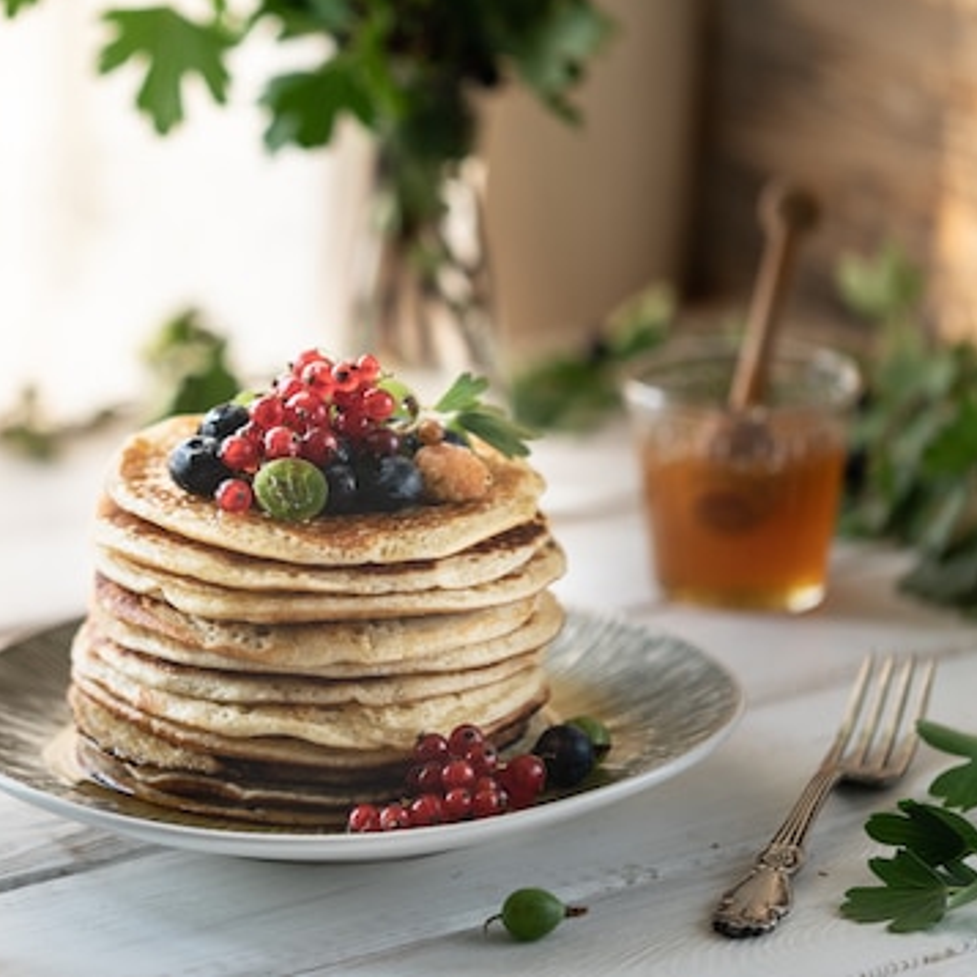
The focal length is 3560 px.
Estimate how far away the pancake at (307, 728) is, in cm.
88.3
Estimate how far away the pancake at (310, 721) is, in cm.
87.6
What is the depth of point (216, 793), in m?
0.884
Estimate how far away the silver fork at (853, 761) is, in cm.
95.2
